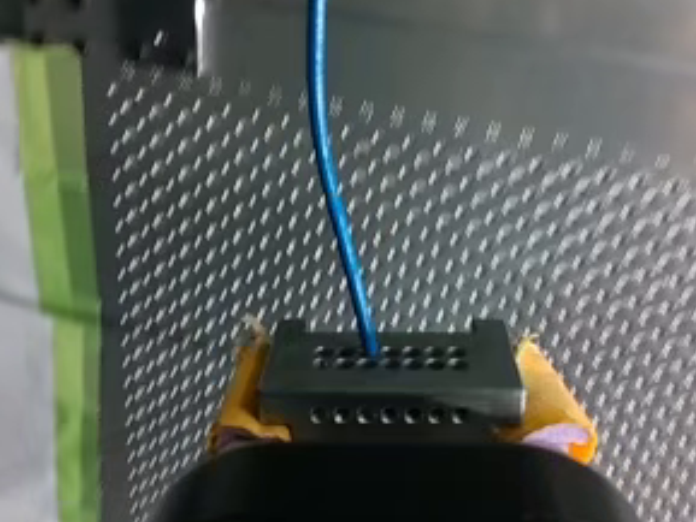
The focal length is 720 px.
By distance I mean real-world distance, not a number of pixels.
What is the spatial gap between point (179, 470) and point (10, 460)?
173 millimetres

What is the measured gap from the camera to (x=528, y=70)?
0.420 m

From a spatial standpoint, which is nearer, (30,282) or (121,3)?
(121,3)

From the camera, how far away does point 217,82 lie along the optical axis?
0.470 metres

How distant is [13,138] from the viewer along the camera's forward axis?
0.526 metres

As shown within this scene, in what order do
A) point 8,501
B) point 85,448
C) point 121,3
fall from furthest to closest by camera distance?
point 8,501 → point 85,448 → point 121,3

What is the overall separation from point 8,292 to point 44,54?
0.660 ft

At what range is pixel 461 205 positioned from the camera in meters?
0.464

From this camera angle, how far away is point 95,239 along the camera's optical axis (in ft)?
1.787

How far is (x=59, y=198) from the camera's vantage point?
1.764ft

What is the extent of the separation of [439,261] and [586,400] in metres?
0.146

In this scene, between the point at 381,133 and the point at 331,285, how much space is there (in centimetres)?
11.8

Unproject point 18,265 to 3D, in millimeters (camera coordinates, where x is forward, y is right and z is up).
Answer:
(575, -255, -4)

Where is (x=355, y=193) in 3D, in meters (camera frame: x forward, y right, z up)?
(0.479, 0.005, 0.045)

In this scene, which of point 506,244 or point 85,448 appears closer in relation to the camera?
point 506,244

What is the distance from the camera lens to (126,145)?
50.5 centimetres

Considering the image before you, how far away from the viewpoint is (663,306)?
46.0cm
